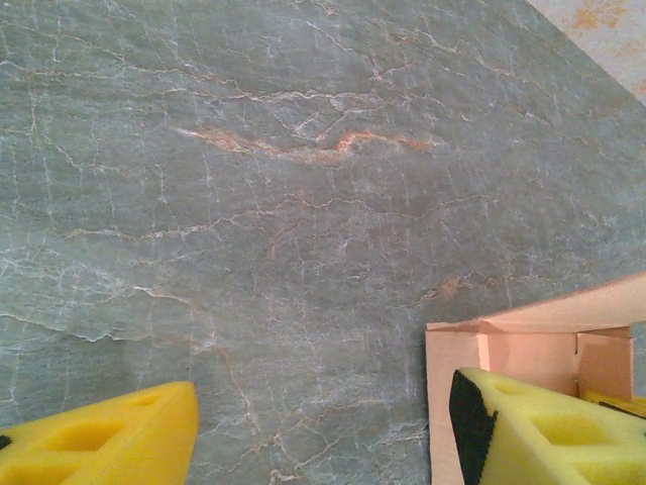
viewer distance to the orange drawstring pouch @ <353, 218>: not found
